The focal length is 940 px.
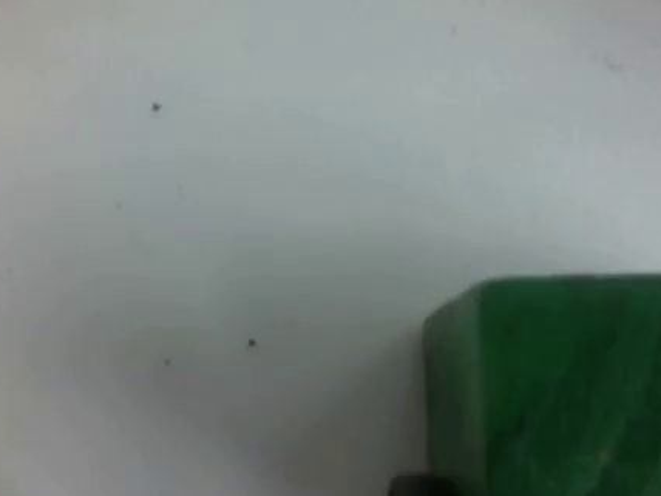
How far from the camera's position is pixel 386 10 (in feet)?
0.490

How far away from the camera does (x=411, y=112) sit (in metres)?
0.146

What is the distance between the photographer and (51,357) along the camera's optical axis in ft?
0.464

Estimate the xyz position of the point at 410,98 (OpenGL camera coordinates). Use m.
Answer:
(0.012, 0.023, -0.147)

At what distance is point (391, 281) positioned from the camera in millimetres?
142

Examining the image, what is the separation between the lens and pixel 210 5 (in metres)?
0.150

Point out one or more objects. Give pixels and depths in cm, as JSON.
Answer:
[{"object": "green cube", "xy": [613, 453], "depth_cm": 9.0}]

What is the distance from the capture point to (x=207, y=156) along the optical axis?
14.6 cm

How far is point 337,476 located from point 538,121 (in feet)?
0.200

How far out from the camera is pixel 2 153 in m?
0.147

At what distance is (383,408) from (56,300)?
0.052m

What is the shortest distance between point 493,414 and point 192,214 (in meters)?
0.068

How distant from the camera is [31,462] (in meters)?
0.139

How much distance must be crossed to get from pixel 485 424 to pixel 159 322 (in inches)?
2.55

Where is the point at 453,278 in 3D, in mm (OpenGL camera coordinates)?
(18, -5, -142)
